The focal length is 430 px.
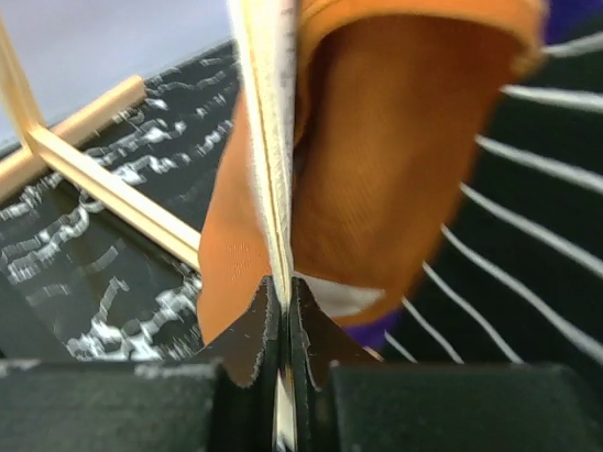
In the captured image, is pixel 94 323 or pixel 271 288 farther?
pixel 94 323

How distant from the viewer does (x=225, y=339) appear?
0.300 feet

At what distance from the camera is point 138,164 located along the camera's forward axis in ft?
1.435

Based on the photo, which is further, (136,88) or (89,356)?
(136,88)

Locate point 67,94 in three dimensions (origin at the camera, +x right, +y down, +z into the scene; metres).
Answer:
(-0.250, -0.141, 0.451)

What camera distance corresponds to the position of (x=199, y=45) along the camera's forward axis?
55.6cm

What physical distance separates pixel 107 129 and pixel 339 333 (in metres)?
0.436

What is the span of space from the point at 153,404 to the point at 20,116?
1.352 feet

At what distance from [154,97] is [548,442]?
524mm

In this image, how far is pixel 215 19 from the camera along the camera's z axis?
0.579 m

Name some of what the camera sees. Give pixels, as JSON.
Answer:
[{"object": "orange sock", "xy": [394, 152]}]

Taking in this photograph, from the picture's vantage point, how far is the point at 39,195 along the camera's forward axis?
0.396m

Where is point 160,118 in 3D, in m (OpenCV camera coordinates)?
(-0.158, -0.120, 0.477)

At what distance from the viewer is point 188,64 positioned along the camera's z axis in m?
0.534

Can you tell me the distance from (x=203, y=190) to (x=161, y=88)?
0.156 metres

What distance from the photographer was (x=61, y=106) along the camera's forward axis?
17.75 inches

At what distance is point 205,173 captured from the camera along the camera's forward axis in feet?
1.469

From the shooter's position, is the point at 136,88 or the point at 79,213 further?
the point at 136,88
